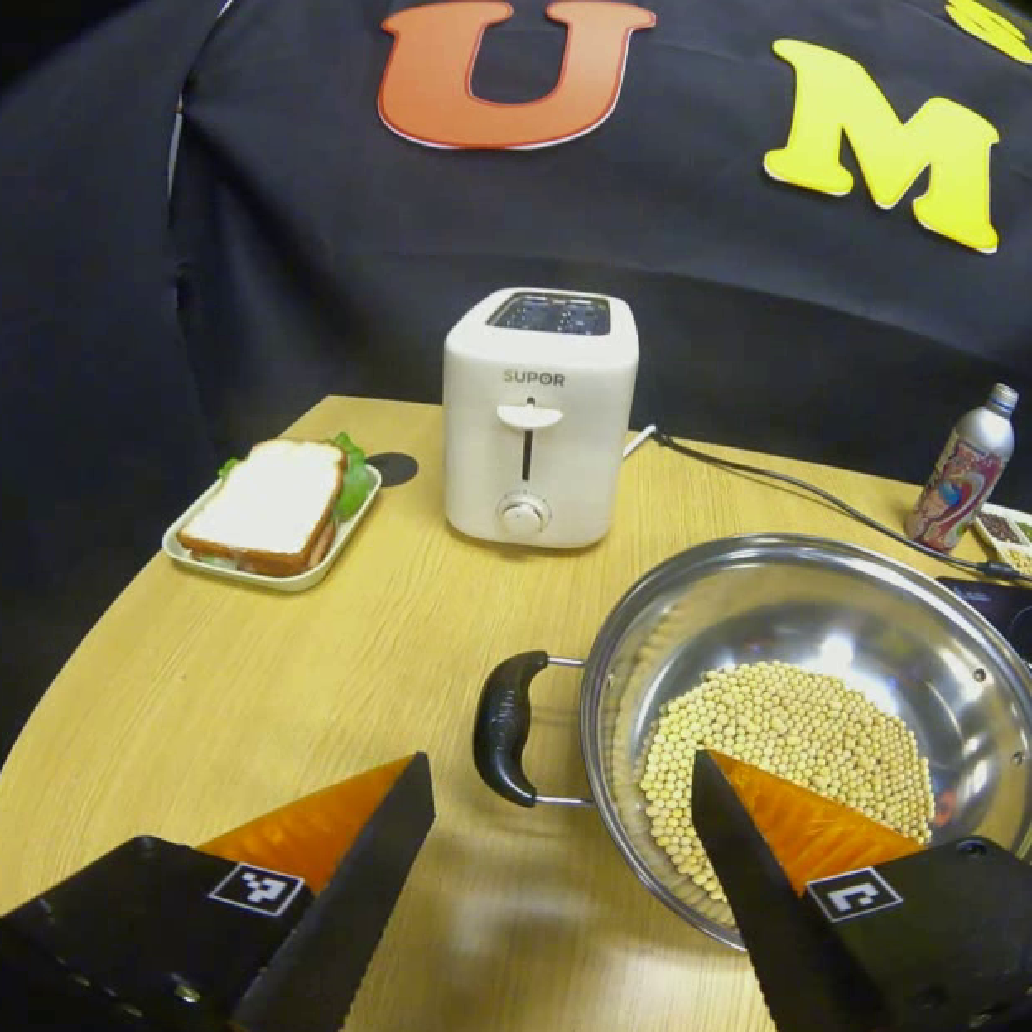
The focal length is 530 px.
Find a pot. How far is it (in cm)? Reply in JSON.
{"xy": [764, 597], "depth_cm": 28.7}
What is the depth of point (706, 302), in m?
0.538
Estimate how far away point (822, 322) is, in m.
0.544
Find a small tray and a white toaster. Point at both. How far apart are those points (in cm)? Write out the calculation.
Small tray: pixel (221, 569), depth ≈ 27.8 cm
White toaster: pixel (544, 345), depth ≈ 28.4 cm
Difference across the image ≈ 25.3 cm
Depth difference = 28.4 - 27.8 = 0.6 cm
Total distance = sqrt(difference across the image^2 + depth difference^2) = sqrt(25.3^2 + 0.6^2) = 25.3 cm
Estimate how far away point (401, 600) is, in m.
0.307
